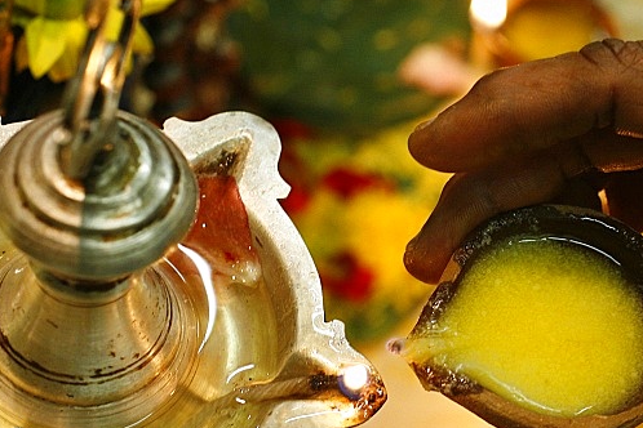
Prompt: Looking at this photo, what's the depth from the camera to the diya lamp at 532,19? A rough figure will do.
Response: 64 centimeters

